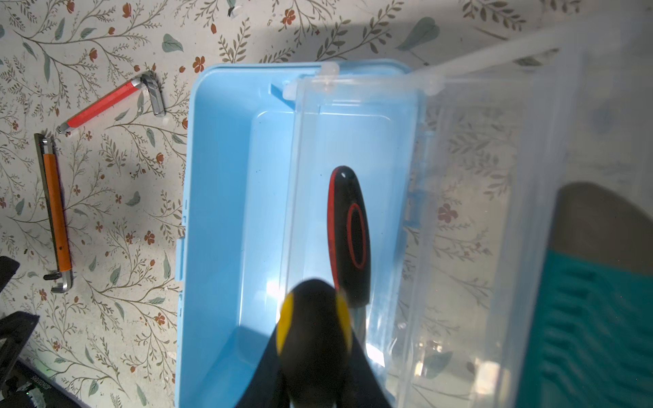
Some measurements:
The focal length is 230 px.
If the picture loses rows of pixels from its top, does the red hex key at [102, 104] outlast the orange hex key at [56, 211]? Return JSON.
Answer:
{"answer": "no"}
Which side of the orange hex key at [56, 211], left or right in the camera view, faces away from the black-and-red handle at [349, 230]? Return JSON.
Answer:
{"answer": "left"}
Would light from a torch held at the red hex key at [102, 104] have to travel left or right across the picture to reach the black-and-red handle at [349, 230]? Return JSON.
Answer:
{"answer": "right"}
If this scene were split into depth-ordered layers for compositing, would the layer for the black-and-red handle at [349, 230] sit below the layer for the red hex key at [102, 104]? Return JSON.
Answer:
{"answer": "no"}
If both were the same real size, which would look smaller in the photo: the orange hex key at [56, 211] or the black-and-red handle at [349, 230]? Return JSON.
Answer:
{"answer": "the orange hex key"}
